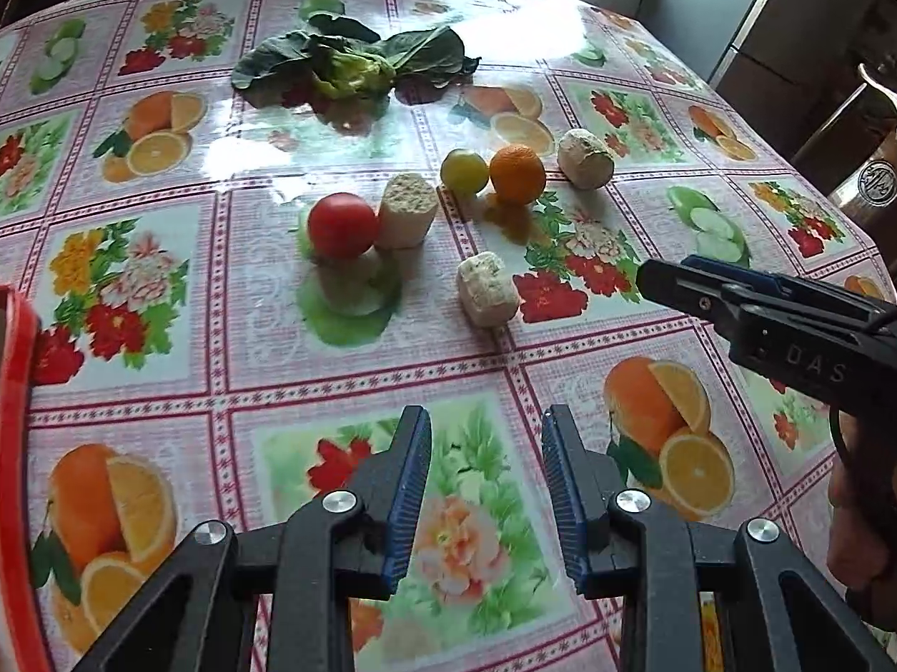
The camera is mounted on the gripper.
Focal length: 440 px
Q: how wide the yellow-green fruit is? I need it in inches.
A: I'd estimate 1.1 in.
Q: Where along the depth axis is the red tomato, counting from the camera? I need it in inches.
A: 7.1 in from the camera.
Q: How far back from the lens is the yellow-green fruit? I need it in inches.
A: Roughly 9.2 in.
